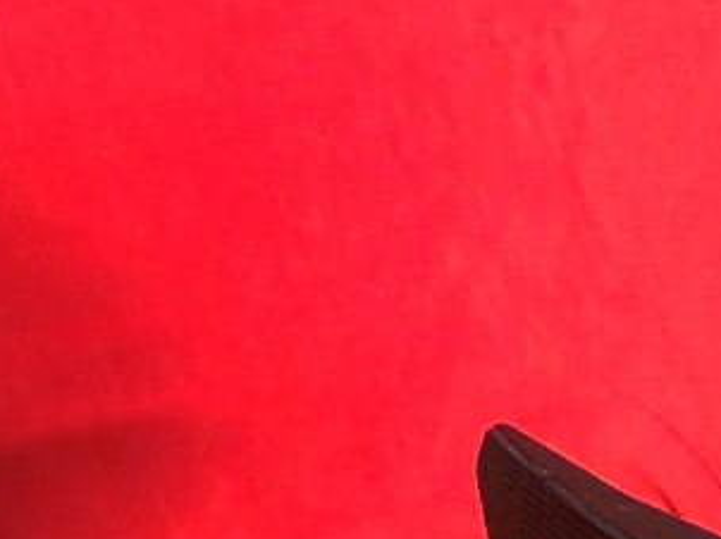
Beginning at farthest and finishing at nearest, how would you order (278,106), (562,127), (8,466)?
1. (562,127)
2. (278,106)
3. (8,466)

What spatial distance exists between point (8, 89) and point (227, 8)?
0.05 meters

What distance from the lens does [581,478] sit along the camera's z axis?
0.12 meters

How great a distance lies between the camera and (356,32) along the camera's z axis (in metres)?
0.20

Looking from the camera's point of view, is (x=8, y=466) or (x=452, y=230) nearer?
(x=8, y=466)

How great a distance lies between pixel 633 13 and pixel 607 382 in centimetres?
9.8

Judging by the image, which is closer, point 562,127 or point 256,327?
point 256,327

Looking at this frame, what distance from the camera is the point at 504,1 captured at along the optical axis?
0.22 meters

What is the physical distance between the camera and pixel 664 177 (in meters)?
0.27

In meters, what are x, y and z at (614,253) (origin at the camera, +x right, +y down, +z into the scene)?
(0.067, -0.004, 0.261)

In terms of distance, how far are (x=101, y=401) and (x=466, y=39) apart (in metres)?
0.12

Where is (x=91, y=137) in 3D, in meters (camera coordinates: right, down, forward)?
(-0.046, -0.023, 0.159)

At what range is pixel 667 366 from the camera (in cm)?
28.3

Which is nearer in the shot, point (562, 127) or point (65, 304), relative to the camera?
point (65, 304)

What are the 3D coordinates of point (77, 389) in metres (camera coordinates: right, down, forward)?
(-0.050, 0.021, 0.160)

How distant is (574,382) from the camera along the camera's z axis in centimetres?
25.5

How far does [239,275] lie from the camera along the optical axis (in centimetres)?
18.1

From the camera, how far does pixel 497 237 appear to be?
22.9 cm

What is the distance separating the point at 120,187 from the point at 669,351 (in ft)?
0.60

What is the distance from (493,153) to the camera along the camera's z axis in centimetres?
22.5

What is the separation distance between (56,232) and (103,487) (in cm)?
4.8

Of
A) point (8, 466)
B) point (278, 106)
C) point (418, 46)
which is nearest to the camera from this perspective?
point (8, 466)
